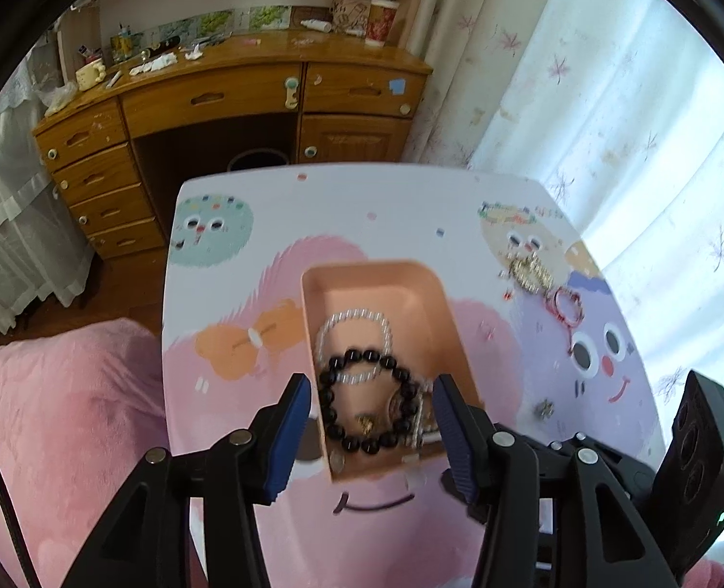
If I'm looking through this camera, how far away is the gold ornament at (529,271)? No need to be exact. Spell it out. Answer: Thirty-seven centimetres
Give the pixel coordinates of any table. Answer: (225,366)
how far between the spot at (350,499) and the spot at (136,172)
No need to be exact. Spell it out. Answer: Ninety-six centimetres
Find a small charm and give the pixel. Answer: (544,408)
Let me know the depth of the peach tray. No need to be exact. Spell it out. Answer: Twenty-seven centimetres
